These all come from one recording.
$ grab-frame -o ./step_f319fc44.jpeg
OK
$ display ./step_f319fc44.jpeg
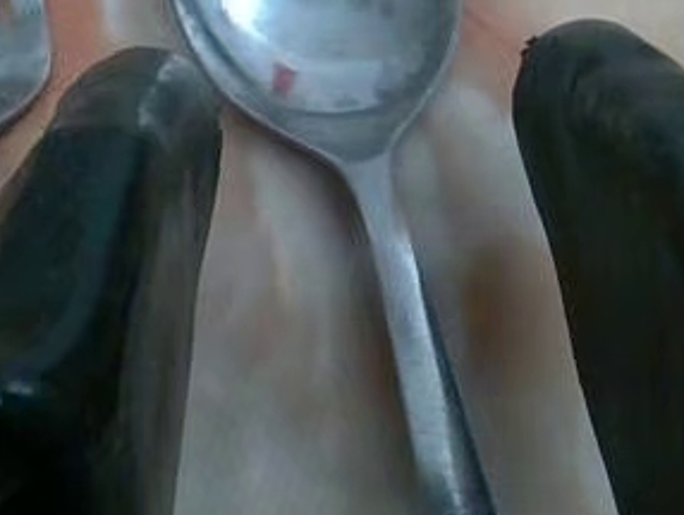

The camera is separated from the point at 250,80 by 12 centimeters.
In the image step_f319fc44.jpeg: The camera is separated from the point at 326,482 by 11 centimeters.
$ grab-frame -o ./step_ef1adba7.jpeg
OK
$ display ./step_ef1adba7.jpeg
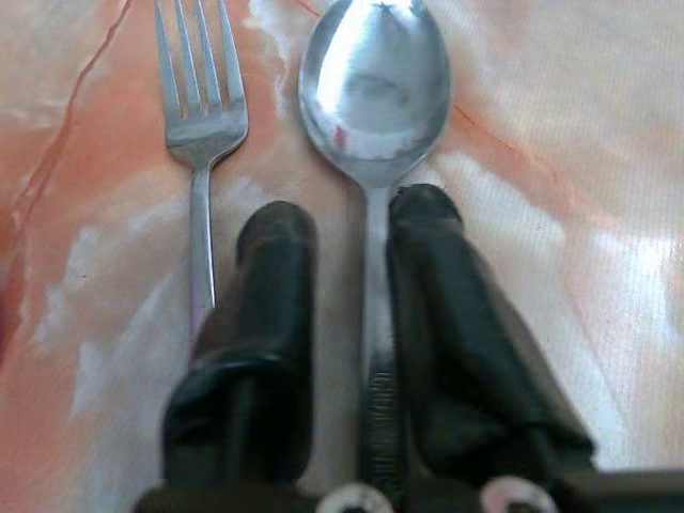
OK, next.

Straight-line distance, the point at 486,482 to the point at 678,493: 4 centimeters.
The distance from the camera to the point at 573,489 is 9 centimeters.
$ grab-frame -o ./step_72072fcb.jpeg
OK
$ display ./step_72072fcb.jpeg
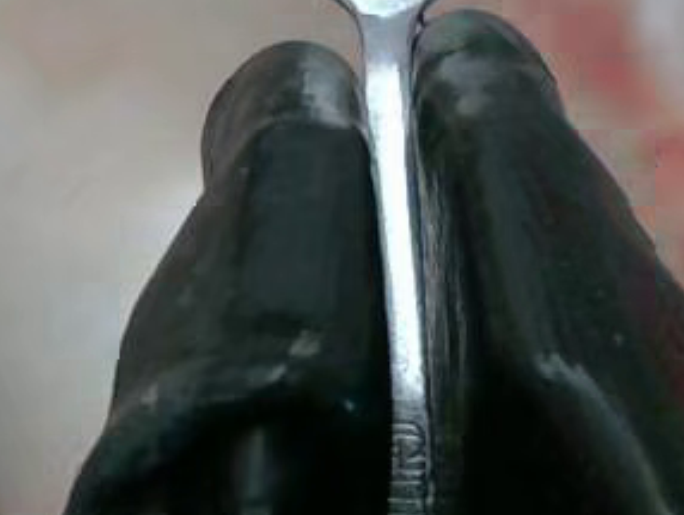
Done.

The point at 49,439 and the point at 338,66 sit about 9 centimeters from each other.
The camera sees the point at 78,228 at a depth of 19 centimeters.
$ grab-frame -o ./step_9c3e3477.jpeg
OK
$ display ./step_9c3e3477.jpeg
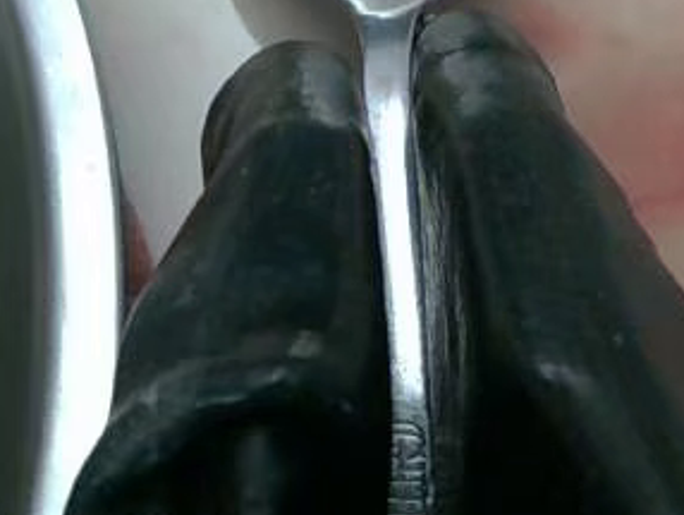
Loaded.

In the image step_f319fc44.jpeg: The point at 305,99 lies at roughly 12 centimeters from the camera.
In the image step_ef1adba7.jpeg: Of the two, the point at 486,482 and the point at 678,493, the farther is the point at 486,482.
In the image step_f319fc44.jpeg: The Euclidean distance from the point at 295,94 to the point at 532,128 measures 4 centimeters.
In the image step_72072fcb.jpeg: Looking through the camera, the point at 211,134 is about 9 centimeters away.
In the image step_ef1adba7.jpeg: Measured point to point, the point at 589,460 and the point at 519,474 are 2 centimeters apart.
